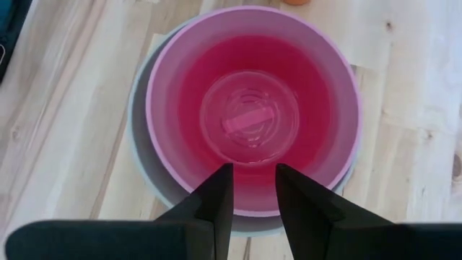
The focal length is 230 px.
Depth-wise, along the approach, the pink bowl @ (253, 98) lies in front of the fingers by 12.7 cm.
